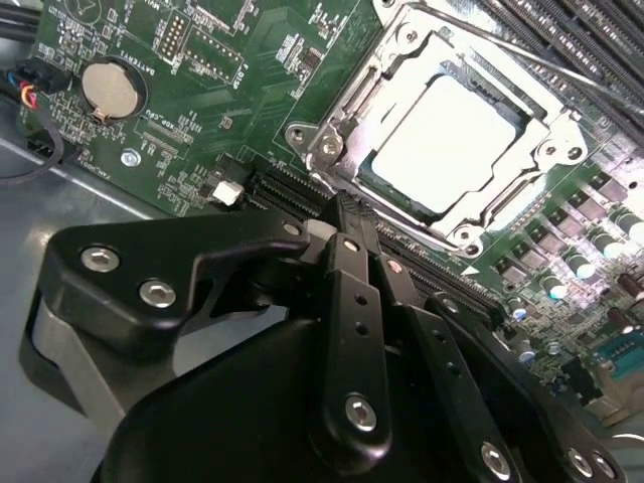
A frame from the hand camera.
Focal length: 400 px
How far into the scene is the cpu cover near (374, 97), counting from the camera?
A: 141 millimeters
B: 239 millimeters

A

Calculate the distance from the coin battery near (108, 88) to the cpu cover near (374, 97).
A: 45 millimeters
B: 10 millimeters
C: 21 millimeters
D: 96 millimeters

D

Say how far pixel (136, 47) is from the thin metal lever rod near (512, 47).
A: 493 millimeters
B: 255 millimeters
C: 953 millimeters
D: 132 millimeters

D

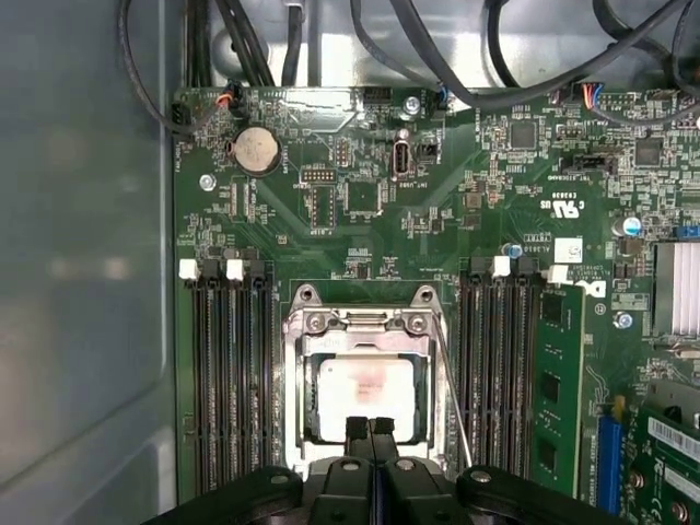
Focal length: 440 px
How far into the scene is the green memory stick near (560, 382), counting from the camera?
A: 125 millimeters
B: 180 millimeters
C: 87 millimeters
D: 61 millimeters

B

Calculate the distance from the cpu cover near (368, 322) to the green memory stick near (560, 382).
A: 57 millimeters
B: 126 millimeters
C: 85 millimeters

C

Say how far pixel (59, 166) is from pixel (680, 450).
A: 232 millimeters
B: 410 millimeters
C: 75 millimeters
D: 132 millimeters

A

